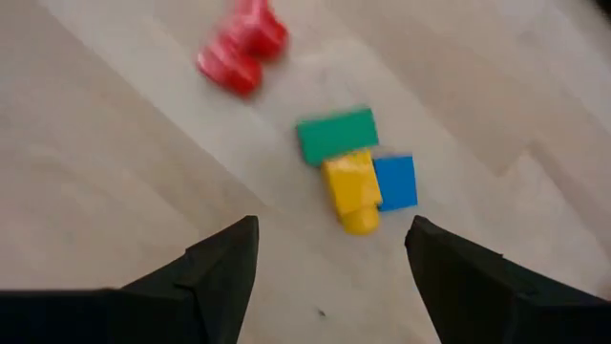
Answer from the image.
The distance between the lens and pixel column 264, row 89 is 23.4 centimetres.
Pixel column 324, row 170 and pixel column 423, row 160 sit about 8.1 centimetres from each other.
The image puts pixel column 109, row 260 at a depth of 22.8 centimetres.
